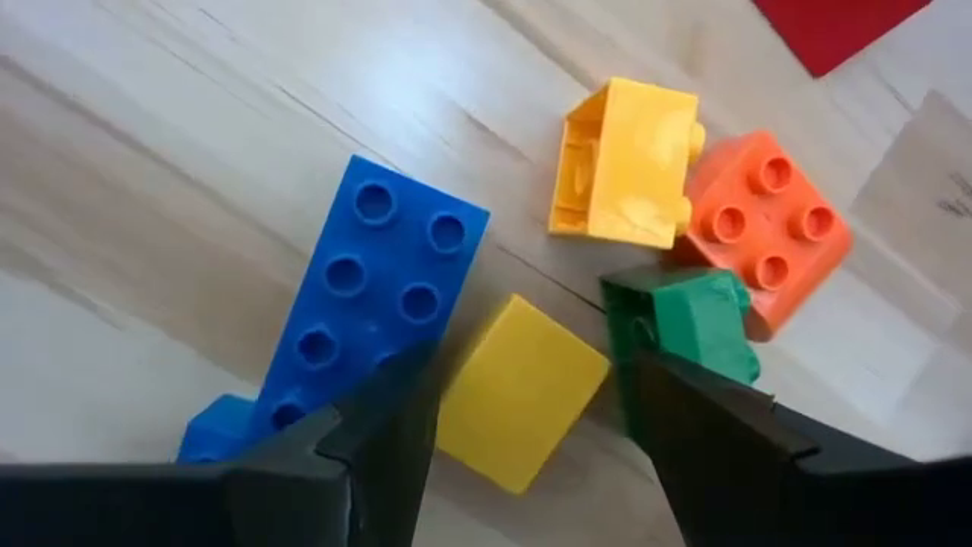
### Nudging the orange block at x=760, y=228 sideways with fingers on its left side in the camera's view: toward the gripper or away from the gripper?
Away from the gripper.

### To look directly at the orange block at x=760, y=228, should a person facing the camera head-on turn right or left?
Left.

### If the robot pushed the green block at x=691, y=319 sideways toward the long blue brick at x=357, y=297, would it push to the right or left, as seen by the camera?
Left.

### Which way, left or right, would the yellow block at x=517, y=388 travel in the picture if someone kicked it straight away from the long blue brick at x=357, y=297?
Right.

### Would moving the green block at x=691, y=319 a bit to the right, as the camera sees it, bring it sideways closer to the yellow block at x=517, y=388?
No.

